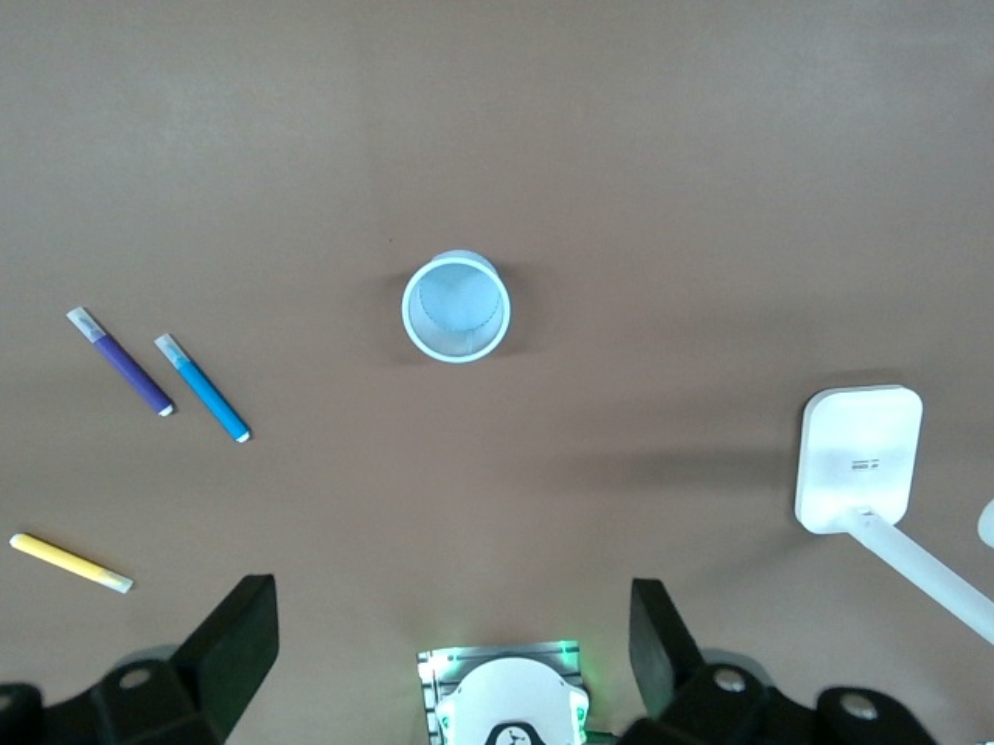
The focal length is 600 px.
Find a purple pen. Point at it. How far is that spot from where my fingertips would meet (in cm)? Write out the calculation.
Where the fingertips would meet: at (461, 593), depth: about 16.4 cm
Purple pen: at (101, 340), depth: about 59.5 cm
Ahead = object depth - fingertip depth = 59.5 - 16.4 = 43.1 cm
Right of the fingertips: about -38.7 cm
Down from the fingertips: about -9.4 cm
Distance = sqrt(ahead^2 + right^2 + down^2) = sqrt(43.1^2 + (-38.7)^2 + (-9.4)^2) = 58.7 cm
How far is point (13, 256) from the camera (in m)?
0.577
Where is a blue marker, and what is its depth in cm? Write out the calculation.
Position in the image: (208, 395)
Edge pixels: (160, 337), (246, 439)
Size in the image = sqrt((246 - 160)^2 + (439 - 337)^2) = 133 px
Real size: about 13.3 cm
Distance = focal length * real size / size in the image = 600 * 13.3 / 133 = 60.0 cm
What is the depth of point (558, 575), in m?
0.696
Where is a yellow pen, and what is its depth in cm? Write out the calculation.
Position in the image: (22, 542)
Edge pixels: (11, 537), (129, 588)
Size in the image = sqrt((129 - 11)^2 + (588 - 537)^2) = 129 px
Real size: about 13.5 cm
Distance = focal length * real size / size in the image = 600 * 13.5 / 129 = 62.8 cm
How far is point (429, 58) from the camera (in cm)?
53.3
